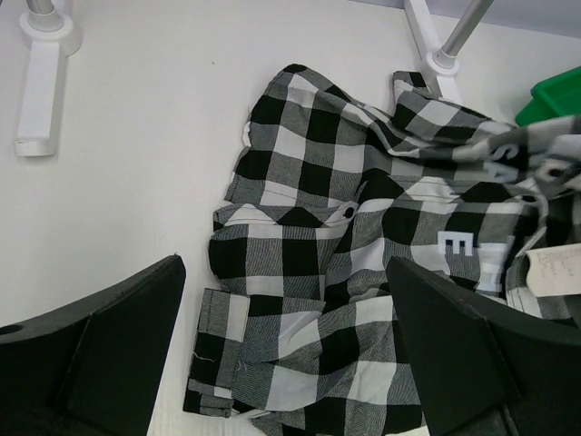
Prompt: how far forward along the gripper's pointing direction is the soft black-and-white checked shirt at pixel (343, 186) relative to the finger tips
Response: roughly 22.8 centimetres

Prompt: Quick one: lateral offset from the jaws to the soft black-and-white checked shirt?
Response: 6.3 centimetres right

